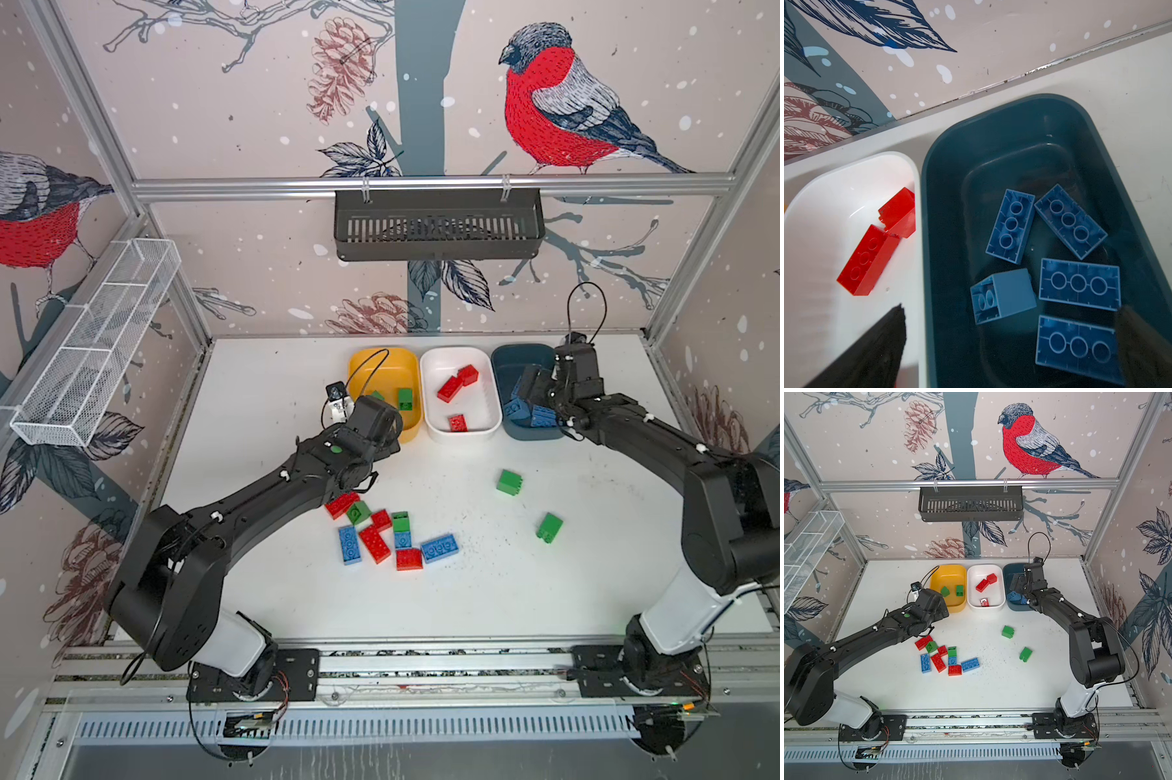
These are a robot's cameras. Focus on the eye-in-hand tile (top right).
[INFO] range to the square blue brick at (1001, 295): 18.5cm
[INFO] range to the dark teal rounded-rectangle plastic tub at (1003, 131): 24.1cm
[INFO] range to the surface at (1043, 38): 30.1cm
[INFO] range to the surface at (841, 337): 26.8cm
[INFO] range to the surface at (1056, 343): 17.2cm
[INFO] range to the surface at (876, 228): 27.4cm
